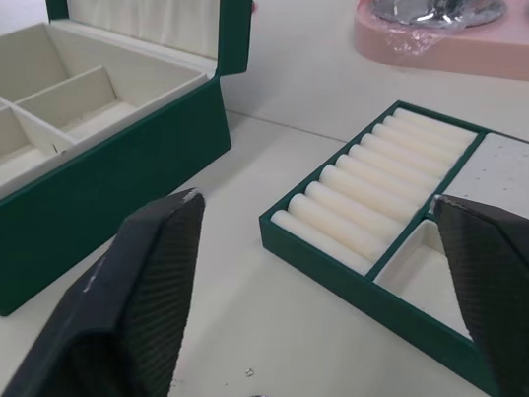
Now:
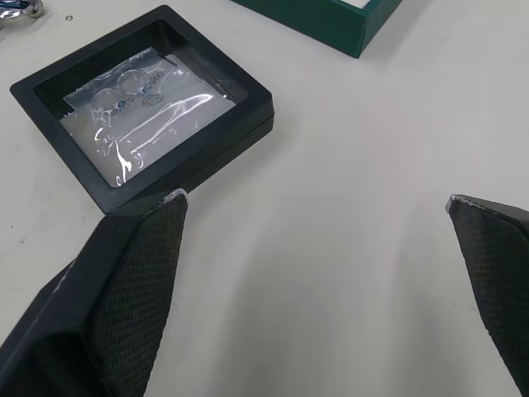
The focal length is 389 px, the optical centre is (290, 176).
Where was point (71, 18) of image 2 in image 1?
out of view
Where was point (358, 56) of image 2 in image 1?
out of view
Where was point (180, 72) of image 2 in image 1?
out of view
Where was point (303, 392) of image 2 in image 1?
out of view
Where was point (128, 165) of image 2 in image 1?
out of view
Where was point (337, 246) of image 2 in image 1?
out of view
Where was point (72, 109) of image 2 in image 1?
out of view
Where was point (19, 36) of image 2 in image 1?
out of view
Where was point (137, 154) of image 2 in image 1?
out of view
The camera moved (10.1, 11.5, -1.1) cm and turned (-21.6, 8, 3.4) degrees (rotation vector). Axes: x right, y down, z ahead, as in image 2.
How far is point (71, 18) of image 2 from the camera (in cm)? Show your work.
Same point in image 1: out of view, so can't triangulate
Depth by eye ≈ 17.8 cm
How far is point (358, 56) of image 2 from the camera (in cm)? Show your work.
Same point in image 1: out of view, so can't triangulate
Depth by eye ≈ 16.7 cm
